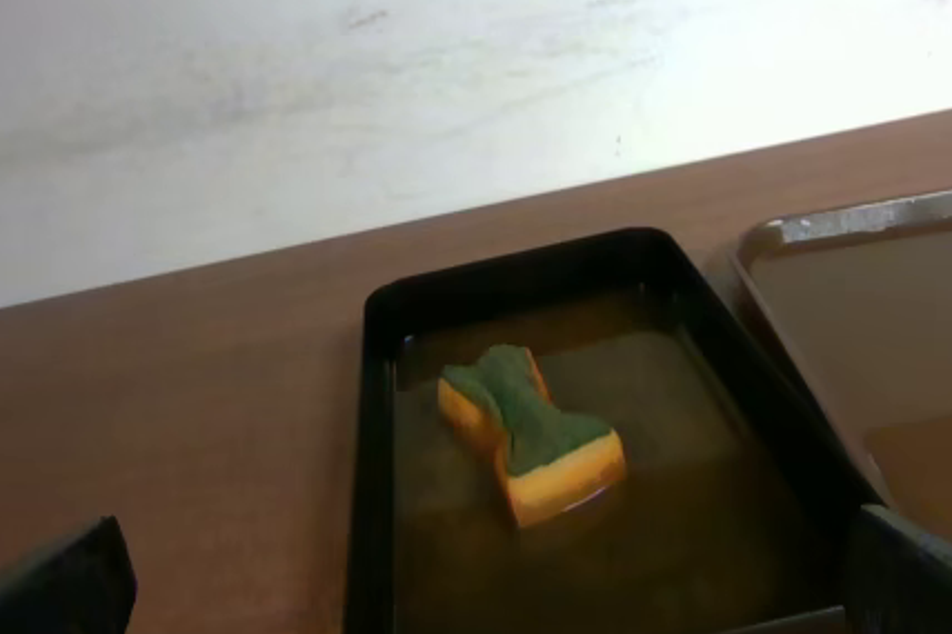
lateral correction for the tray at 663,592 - right
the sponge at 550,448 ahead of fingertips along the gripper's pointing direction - 18.5cm
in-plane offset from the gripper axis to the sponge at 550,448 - 2.6cm right / 12.8cm down
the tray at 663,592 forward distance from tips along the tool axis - 12.6cm
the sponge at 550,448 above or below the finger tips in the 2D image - above
